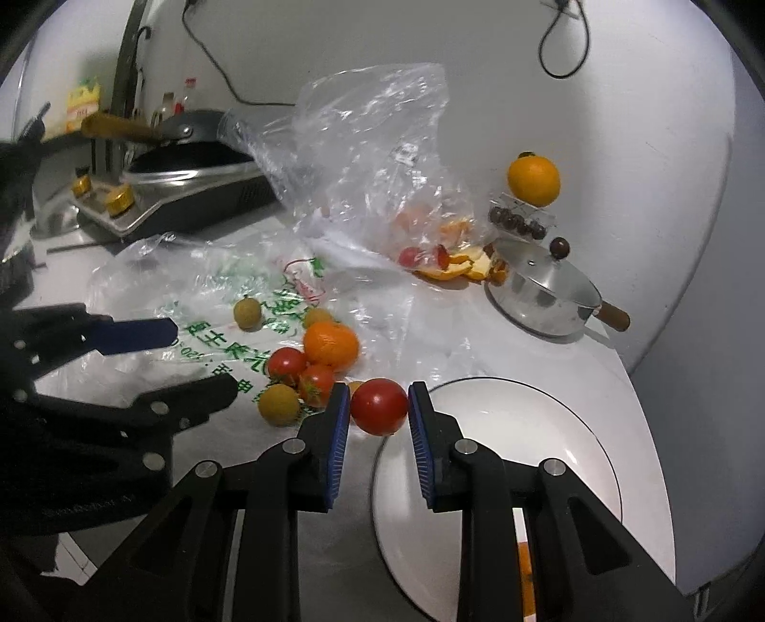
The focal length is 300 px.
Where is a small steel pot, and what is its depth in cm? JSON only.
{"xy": [532, 282], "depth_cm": 28.9}
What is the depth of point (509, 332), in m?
0.31
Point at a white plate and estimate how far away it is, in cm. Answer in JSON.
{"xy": [511, 417], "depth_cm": 18.9}
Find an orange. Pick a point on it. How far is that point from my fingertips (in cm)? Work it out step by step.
Where the fingertips would meet: at (380, 394), depth ≈ 12.9 cm
Orange: at (330, 344), depth ≈ 19.4 cm
Forward = object depth - fingertip depth = 19.4 - 12.9 = 6.5 cm
Right of the fingertips ≈ -3.2 cm
Down from the fingertips ≈ -1.6 cm
Straight-line distance = √(forward² + right² + down²) = √(6.5² + (-3.2)² + (-1.6)²) = 7.4 cm
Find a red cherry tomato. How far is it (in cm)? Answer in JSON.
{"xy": [378, 402], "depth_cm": 11.5}
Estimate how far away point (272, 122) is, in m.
0.42
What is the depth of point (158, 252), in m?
0.21
